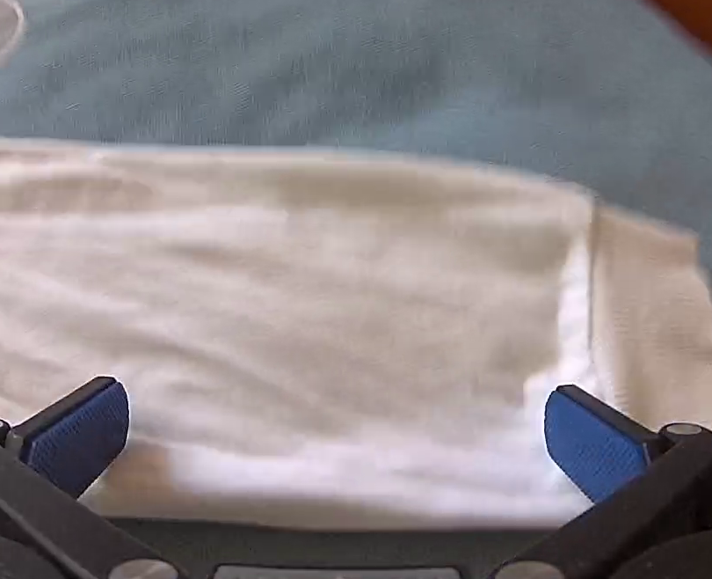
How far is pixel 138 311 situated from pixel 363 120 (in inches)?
3.76

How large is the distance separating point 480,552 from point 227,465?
0.205ft

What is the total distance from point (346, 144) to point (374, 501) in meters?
0.110

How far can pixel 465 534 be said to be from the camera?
147 mm

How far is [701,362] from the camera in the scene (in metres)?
0.161

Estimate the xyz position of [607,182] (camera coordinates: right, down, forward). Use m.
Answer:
(0.083, -0.034, 0.203)

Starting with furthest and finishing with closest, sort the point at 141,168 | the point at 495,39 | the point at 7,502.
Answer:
the point at 495,39
the point at 141,168
the point at 7,502

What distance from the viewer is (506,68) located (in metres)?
0.227

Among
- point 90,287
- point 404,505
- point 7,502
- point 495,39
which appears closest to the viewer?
point 7,502

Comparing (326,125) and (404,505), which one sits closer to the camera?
(404,505)

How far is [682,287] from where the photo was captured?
17.3 cm

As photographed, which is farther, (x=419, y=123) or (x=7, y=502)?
(x=419, y=123)

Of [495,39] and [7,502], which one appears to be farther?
[495,39]

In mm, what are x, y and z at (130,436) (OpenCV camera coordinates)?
(-51, 34, 142)

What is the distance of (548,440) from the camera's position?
143 mm

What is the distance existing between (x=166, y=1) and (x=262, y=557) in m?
0.200

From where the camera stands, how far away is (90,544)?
0.208 ft

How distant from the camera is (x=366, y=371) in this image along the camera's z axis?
15.5 cm

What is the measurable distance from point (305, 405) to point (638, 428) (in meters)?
0.076

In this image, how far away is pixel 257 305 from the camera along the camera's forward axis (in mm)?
162

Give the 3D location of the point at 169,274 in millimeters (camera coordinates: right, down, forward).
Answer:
(-48, -4, 166)

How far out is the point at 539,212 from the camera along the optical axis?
179 millimetres

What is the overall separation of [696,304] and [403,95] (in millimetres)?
116
